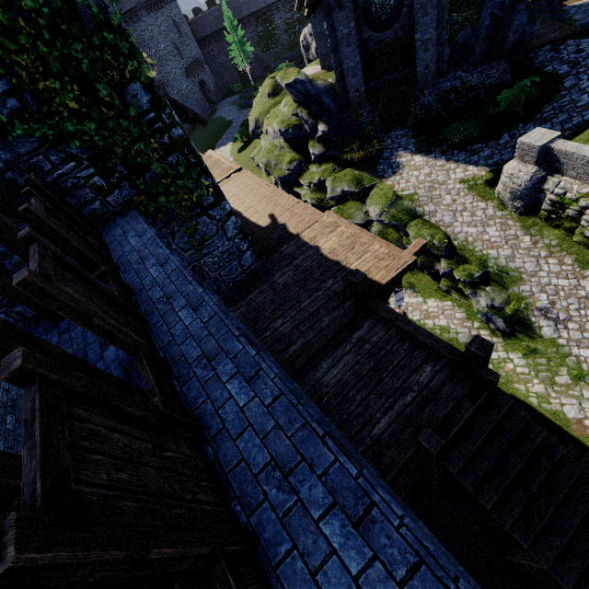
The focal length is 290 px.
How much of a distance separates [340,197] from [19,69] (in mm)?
14829

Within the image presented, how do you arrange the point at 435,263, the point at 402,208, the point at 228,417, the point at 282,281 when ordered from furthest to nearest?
the point at 402,208 → the point at 435,263 → the point at 282,281 → the point at 228,417

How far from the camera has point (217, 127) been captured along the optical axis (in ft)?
135

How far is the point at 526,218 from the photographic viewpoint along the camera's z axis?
1307 centimetres

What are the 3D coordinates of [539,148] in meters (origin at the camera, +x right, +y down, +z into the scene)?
(9.58, -5.70, 11.51)

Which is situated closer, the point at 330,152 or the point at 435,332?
the point at 435,332

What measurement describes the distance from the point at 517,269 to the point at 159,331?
14.0 meters

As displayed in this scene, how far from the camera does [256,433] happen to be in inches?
104

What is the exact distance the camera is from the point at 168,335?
12.6 ft

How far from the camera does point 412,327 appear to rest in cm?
698

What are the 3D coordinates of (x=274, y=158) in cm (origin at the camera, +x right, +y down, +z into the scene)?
(-144, -985, 2138)

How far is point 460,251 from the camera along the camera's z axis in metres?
13.5

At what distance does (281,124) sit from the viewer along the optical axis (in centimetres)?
1981

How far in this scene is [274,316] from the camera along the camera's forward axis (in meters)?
8.73

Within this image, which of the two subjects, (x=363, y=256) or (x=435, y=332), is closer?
(x=363, y=256)

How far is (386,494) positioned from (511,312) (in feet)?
41.4

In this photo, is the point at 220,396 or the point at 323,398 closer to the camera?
the point at 220,396

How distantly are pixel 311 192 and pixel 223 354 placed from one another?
17732 mm

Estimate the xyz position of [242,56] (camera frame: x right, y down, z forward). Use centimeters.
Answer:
(-803, -3673, 4547)

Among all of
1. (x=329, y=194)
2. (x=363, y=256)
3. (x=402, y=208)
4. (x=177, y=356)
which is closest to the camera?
(x=177, y=356)

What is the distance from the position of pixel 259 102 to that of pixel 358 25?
41.3 ft

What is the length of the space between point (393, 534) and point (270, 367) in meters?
1.63

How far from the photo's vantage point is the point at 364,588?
1807mm
